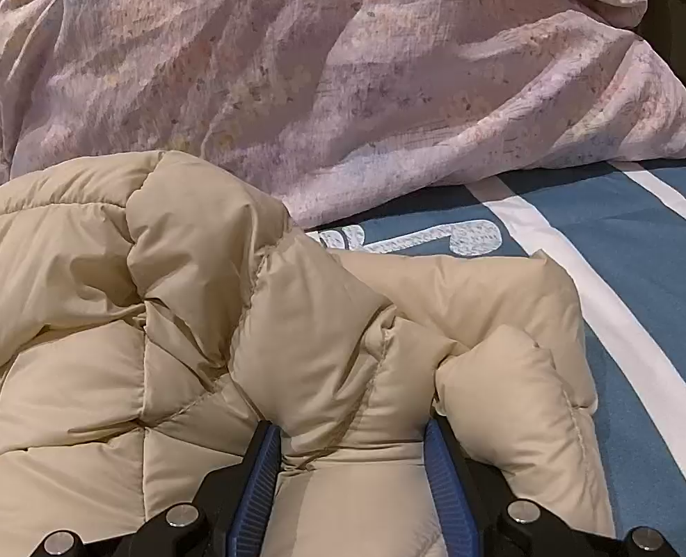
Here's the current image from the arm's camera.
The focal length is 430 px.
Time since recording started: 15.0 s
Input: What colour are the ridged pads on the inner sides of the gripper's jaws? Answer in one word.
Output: Blue
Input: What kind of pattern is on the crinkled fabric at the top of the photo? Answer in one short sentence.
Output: It has a faint, speckled floral-like pattern.
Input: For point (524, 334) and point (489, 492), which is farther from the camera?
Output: Point (524, 334).
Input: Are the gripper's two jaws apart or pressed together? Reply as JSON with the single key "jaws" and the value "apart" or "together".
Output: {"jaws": "apart"}
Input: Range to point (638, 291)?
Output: 18.3cm.
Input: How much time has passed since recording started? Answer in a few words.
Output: 15.0 seconds
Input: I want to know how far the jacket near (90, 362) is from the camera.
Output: 9.9cm.
